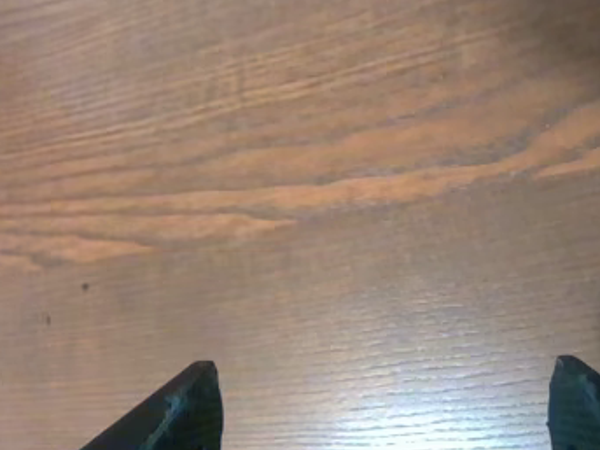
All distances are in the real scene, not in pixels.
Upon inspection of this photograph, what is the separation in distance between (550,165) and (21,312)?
37.0 cm

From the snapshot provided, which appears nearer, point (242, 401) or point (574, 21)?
point (574, 21)

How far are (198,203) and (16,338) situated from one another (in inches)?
6.77

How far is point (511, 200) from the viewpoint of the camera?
29.1cm

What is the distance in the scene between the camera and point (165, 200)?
38.9cm

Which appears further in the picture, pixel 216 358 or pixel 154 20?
pixel 154 20

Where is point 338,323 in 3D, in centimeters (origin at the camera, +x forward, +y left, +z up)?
(32.9, -2.3, -5.6)

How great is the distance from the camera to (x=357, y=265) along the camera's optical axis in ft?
1.071

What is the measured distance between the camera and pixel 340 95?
1.118 ft

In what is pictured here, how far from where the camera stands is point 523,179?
289 millimetres

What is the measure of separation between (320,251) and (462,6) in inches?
6.47

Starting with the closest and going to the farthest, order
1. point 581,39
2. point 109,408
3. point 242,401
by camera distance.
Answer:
1. point 581,39
2. point 242,401
3. point 109,408

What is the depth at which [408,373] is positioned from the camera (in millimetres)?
308

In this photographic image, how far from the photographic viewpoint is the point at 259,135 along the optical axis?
1.189ft

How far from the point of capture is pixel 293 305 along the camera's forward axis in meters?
0.342

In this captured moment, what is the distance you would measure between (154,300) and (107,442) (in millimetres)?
322

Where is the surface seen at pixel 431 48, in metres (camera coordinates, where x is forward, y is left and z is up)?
(0.318, -0.076, 0.102)

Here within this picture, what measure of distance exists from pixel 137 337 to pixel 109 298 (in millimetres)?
34

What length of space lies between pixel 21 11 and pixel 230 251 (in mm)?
270

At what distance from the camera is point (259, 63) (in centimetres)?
36.7

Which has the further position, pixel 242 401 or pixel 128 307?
pixel 128 307

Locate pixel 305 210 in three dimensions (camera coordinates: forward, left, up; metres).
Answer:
(0.344, -0.005, 0.009)

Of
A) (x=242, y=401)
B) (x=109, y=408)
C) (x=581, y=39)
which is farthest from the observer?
(x=109, y=408)
